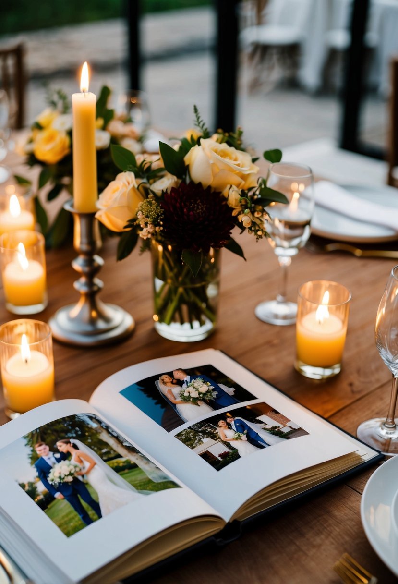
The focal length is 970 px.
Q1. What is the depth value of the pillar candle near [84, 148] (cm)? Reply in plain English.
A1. The depth is 105.2 cm.

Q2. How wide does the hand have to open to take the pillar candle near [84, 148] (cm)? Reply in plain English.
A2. Around 2.4 cm across.

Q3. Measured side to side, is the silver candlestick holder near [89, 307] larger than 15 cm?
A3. No.

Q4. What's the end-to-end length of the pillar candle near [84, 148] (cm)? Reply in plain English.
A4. I'd guess 16.2 cm.

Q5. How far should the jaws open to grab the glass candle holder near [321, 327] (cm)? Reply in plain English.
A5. Maybe 5.6 cm.

